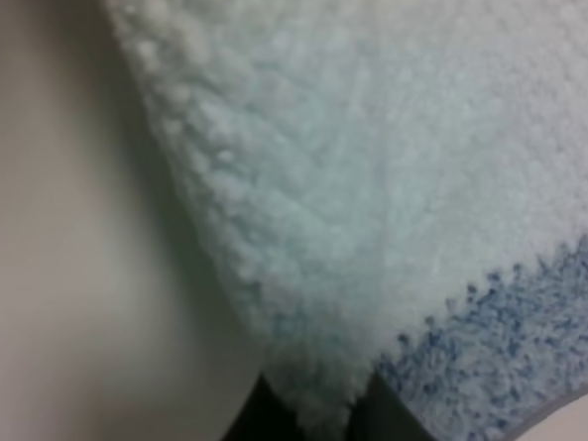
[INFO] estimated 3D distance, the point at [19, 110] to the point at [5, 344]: 7 cm
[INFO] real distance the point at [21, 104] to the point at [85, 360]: 7 cm
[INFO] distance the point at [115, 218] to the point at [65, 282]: 2 cm
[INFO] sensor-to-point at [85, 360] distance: 18 cm
